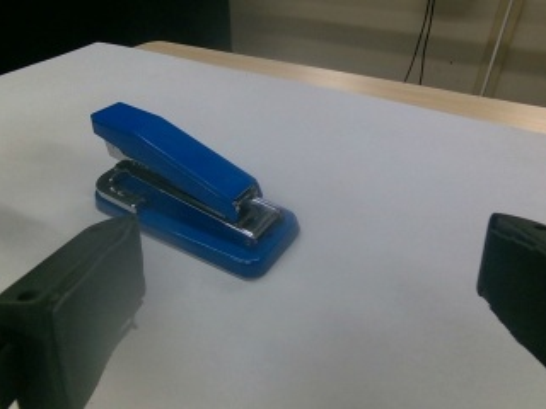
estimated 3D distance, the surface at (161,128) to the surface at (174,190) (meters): 0.035
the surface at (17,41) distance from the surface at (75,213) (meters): 0.738
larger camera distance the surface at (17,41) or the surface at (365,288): surface at (17,41)
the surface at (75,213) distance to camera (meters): 0.241
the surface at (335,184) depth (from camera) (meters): 0.248
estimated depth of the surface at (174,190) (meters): 0.215
